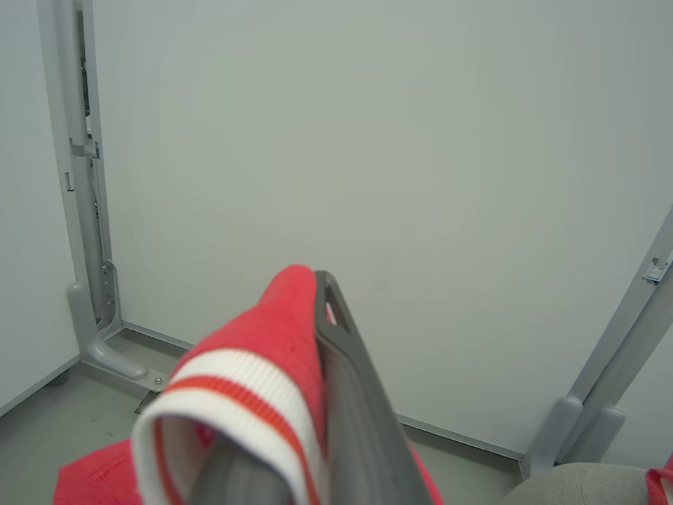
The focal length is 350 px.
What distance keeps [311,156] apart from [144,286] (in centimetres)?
49.8

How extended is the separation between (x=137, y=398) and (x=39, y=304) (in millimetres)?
288

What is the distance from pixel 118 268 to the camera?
744 millimetres

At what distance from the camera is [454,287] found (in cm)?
60.1

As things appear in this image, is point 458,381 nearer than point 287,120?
No

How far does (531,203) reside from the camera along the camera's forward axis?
0.534 m

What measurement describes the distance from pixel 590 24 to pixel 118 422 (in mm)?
1002

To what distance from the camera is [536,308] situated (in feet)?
1.919

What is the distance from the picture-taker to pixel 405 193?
564 millimetres

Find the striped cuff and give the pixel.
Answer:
(241, 365)

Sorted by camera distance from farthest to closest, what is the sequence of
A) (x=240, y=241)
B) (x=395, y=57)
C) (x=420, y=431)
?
(x=420, y=431) > (x=240, y=241) > (x=395, y=57)

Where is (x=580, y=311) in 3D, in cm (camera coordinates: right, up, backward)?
(38.1, -9.2, -57.3)

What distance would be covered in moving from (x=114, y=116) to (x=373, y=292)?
0.596 meters

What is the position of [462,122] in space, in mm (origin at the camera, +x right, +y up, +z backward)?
(179, 187, -512)

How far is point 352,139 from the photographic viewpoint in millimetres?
549

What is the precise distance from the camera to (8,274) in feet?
1.599

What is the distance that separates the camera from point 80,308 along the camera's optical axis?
627 mm
